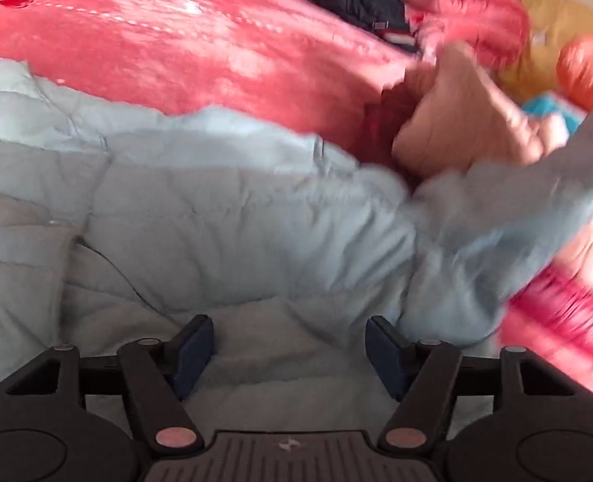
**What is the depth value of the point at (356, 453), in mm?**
roughly 58 mm

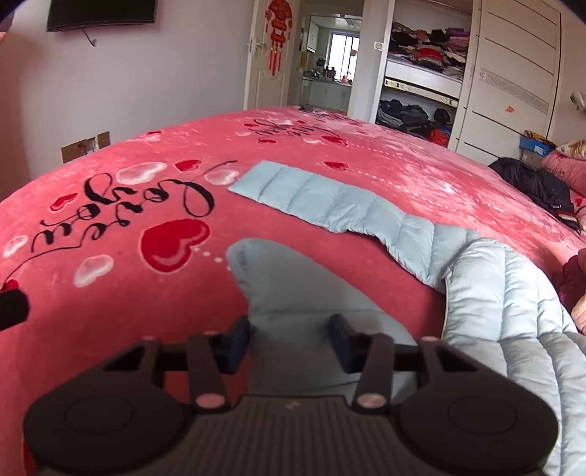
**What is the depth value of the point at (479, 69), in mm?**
roughly 1412 mm

